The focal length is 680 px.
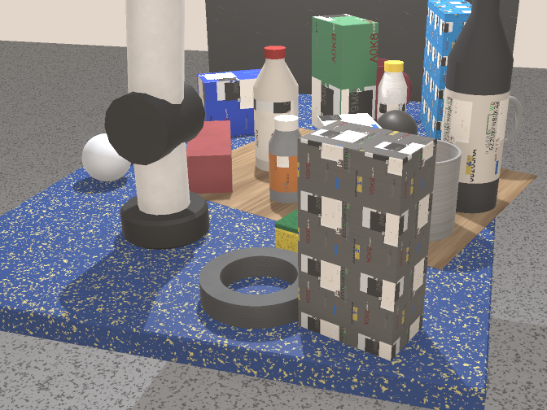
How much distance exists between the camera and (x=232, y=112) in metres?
1.124

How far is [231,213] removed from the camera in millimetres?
853

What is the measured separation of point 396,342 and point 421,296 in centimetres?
5.0

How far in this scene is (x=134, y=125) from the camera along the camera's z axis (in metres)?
0.717

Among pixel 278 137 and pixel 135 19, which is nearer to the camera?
pixel 135 19

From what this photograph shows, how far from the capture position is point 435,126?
105.8cm

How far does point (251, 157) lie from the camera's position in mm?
1043

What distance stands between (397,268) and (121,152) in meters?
0.348

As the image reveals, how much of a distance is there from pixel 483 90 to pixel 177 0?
0.358 meters

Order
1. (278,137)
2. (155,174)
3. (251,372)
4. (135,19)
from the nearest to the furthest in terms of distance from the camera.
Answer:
(251,372) < (135,19) < (155,174) < (278,137)

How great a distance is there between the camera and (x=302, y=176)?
55.8 centimetres

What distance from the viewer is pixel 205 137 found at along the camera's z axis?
3.158 feet

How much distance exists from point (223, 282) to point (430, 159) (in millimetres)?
252

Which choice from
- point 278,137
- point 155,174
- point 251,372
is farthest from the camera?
point 278,137

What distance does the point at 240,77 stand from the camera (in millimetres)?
1118

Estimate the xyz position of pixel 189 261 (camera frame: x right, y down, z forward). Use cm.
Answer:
(-9.1, 6.1, 74.0)

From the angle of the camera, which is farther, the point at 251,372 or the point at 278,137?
the point at 278,137

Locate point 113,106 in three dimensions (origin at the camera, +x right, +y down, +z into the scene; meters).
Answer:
(-0.168, -0.104, 0.718)

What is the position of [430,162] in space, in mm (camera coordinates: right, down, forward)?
(125, -34, 540)

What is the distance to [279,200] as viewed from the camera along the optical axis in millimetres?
880

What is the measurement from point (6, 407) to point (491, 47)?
143.3 cm

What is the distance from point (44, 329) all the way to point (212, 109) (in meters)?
0.545
